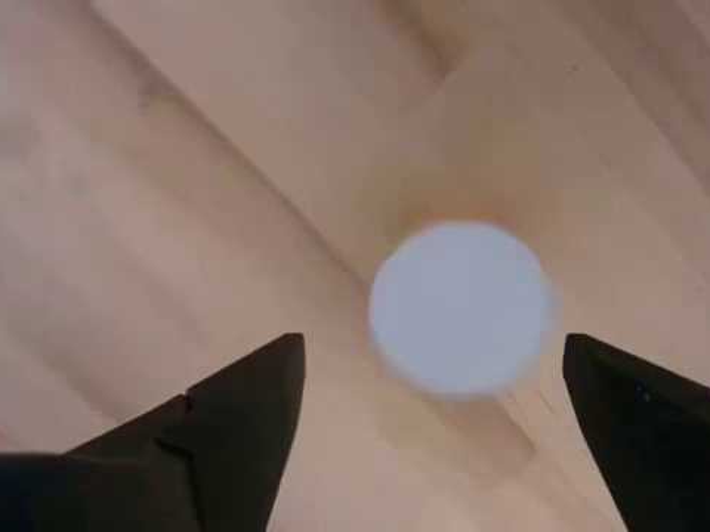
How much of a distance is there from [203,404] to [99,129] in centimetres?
16.2

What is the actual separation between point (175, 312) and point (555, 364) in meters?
0.158

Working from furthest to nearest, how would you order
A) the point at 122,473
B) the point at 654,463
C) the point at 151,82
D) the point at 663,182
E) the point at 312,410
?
the point at 312,410 > the point at 151,82 > the point at 663,182 > the point at 654,463 > the point at 122,473

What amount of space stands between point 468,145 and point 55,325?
0.637 feet

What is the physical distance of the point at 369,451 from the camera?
21.0 cm

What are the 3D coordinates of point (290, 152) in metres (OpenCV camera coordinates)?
(-0.024, -0.042, 0.182)

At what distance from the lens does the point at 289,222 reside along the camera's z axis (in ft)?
0.622

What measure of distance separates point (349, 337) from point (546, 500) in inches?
4.37

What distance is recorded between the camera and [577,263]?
0.563 feet

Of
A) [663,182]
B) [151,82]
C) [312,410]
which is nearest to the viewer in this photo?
[663,182]

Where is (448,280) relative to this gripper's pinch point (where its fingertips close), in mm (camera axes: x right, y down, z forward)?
(2, -16, 3)

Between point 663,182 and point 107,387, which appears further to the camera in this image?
point 107,387

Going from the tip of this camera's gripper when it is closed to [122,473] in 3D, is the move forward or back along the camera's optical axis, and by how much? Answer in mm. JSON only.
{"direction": "back", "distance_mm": 60}

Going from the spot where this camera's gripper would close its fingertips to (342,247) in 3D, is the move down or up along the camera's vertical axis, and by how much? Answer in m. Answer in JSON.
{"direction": "up", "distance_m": 0.026}

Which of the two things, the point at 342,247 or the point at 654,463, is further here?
the point at 342,247

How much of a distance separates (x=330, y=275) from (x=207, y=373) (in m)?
0.073

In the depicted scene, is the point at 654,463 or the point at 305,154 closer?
the point at 654,463

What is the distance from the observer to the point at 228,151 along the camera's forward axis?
18.7cm

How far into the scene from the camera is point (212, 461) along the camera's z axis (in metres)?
0.065

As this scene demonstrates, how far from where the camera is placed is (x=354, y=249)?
18.7cm

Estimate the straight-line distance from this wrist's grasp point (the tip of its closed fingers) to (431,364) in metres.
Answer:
0.010

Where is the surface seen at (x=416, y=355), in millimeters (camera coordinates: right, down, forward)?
(15, 22, 116)

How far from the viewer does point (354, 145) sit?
17.7cm

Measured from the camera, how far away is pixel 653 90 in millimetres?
152

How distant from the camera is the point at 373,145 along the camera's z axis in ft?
0.576

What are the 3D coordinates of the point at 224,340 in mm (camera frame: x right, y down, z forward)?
(-55, 32, 209)
